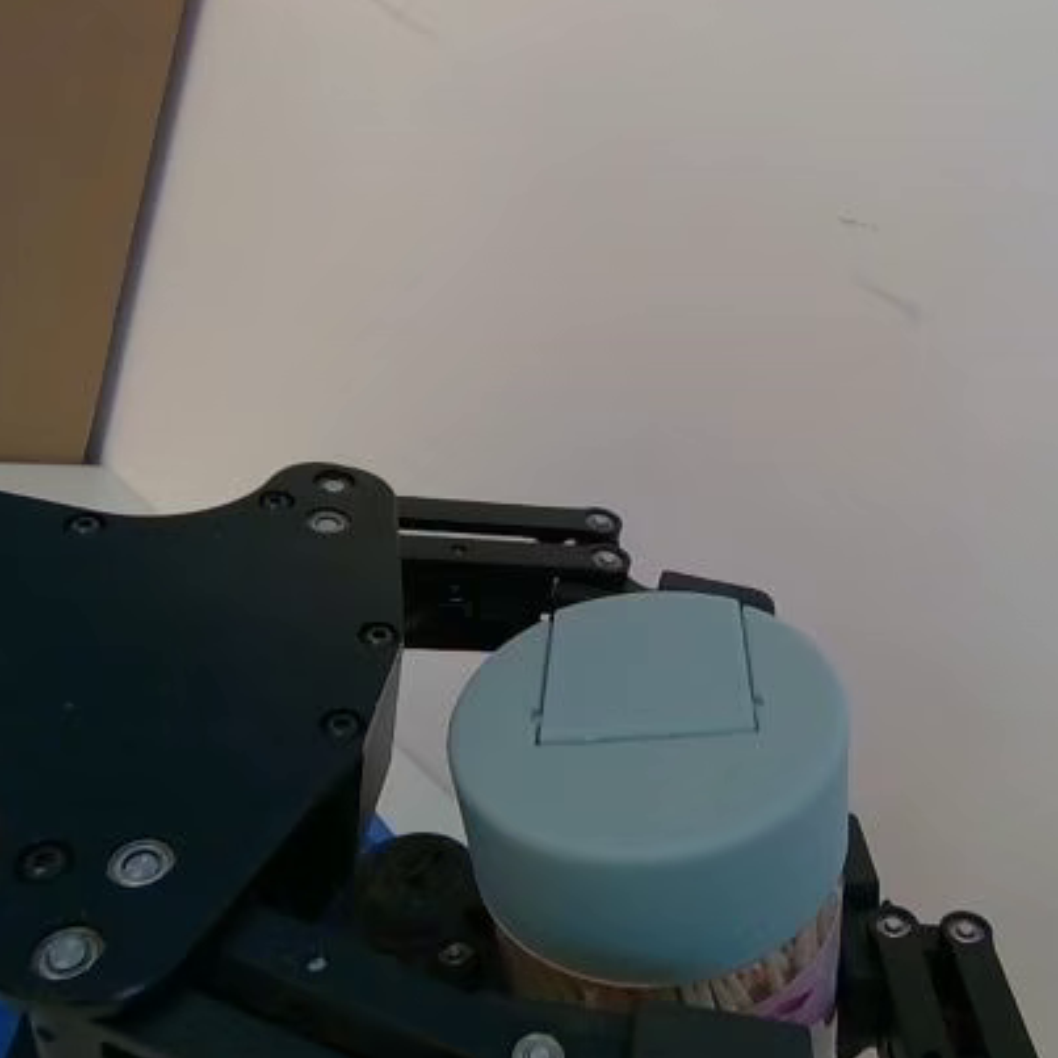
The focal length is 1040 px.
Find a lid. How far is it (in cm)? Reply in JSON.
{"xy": [652, 741], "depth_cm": 11.2}
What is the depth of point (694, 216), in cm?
49.0
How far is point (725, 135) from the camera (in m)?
0.478
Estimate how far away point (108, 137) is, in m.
0.718
